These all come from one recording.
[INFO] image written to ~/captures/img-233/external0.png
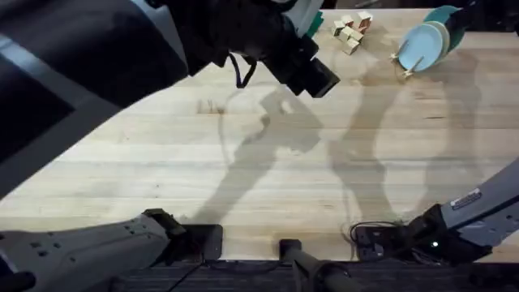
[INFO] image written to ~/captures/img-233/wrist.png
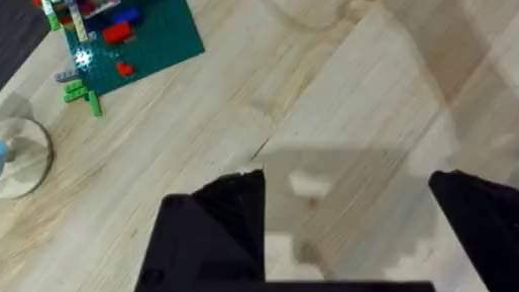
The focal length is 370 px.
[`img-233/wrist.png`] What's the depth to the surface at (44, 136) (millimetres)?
Approximately 452 mm
